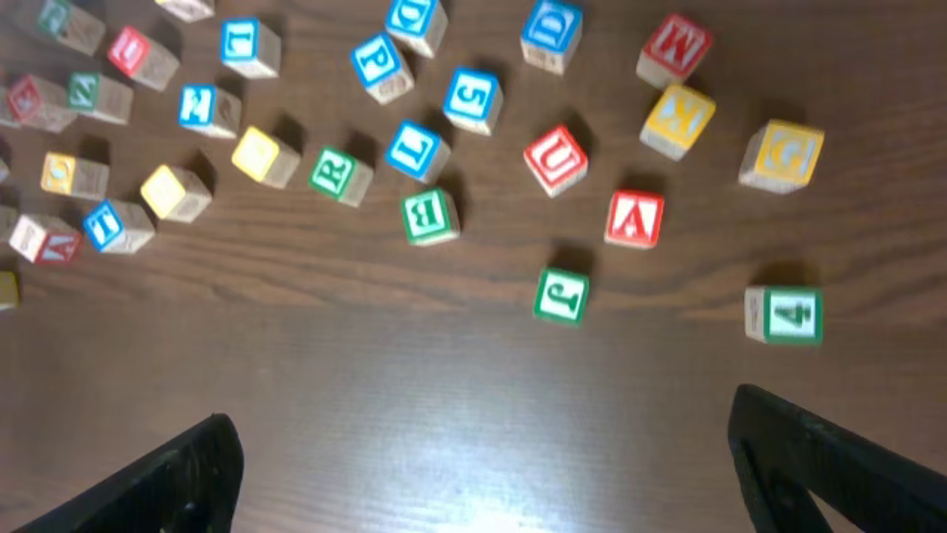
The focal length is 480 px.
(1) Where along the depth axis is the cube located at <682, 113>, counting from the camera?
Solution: 28.4 centimeters.
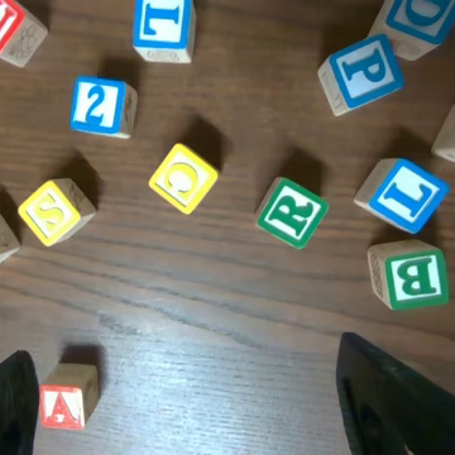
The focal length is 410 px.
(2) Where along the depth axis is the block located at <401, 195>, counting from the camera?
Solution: 21.4 centimeters.
